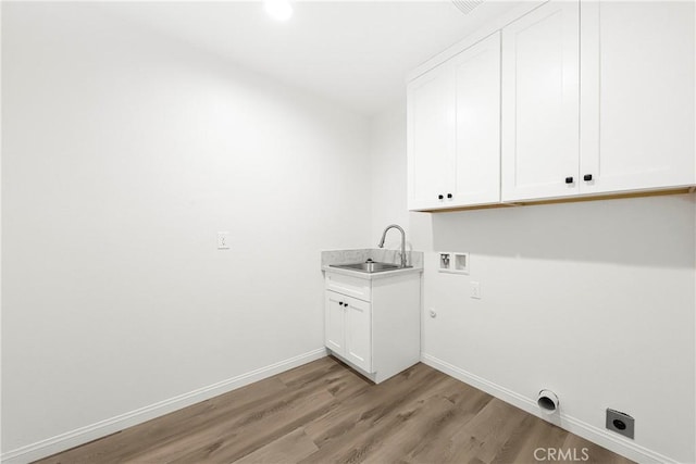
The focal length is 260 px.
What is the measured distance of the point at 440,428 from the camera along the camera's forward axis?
1617 millimetres

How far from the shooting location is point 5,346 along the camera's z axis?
1.35 meters

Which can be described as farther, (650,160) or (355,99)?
(355,99)

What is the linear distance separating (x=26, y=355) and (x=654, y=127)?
3.23 meters

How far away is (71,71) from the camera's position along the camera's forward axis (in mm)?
1504

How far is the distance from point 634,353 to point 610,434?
0.48 meters

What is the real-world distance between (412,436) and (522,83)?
85.3 inches

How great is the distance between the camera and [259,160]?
7.23 feet

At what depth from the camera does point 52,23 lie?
146 centimetres

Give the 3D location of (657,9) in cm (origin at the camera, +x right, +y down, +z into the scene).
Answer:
(132, -95, 112)

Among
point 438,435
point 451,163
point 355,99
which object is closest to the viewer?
point 438,435

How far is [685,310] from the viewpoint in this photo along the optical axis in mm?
1255

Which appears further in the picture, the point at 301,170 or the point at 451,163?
the point at 301,170

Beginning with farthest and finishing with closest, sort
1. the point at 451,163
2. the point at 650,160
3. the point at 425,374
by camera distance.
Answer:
the point at 425,374 → the point at 451,163 → the point at 650,160

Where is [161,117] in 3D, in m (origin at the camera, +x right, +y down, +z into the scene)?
(-1.25, -0.77, 1.77)

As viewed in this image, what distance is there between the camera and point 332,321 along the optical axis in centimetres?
249

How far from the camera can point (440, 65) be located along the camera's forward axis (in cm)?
194

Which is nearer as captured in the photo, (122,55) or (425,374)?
(122,55)

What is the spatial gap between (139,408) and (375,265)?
6.90 ft

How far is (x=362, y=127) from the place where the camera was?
2.96m

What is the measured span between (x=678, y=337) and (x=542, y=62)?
5.07 ft

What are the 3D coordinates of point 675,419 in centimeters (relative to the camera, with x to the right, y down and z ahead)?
(160, 92, 129)

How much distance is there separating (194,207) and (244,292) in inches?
29.8
